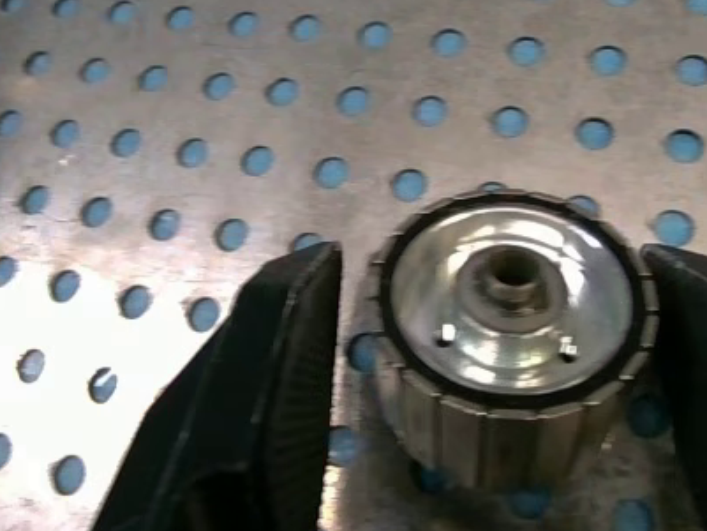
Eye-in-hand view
Input: The spot at (318,267) to the spot at (339,397), how far? Use centimetres.
Output: Close to 2.6 centimeters.
Input: How much distance separates the camera from the spot at (339,397)? Use centimetres.
Output: Maybe 11.3 centimeters.
Input: For this image, determine the depth of the spot at (475,272). Use centimetres.
Output: I'd estimate 8.8 centimeters.
